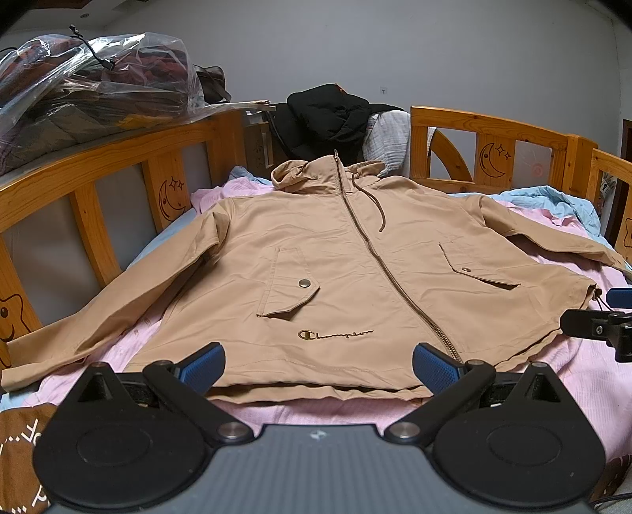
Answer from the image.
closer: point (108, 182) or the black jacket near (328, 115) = point (108, 182)
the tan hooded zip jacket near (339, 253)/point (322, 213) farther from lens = point (322, 213)
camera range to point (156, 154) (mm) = 496
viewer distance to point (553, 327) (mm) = 268
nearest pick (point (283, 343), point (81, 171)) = point (283, 343)
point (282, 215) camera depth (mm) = 538
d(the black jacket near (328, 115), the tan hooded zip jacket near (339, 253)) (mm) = 704
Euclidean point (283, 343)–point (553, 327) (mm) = 316
